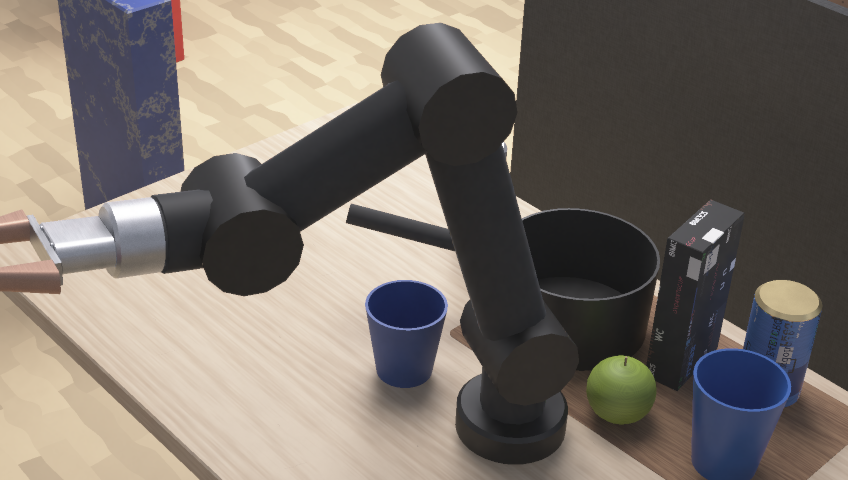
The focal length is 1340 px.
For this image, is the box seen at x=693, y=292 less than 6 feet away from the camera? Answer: Yep.
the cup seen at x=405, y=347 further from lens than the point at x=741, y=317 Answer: Nope.
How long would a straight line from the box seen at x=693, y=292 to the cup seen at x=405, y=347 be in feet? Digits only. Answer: 1.0
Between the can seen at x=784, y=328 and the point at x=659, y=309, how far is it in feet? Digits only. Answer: 0.4
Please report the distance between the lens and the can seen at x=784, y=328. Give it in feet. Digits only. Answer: 4.3
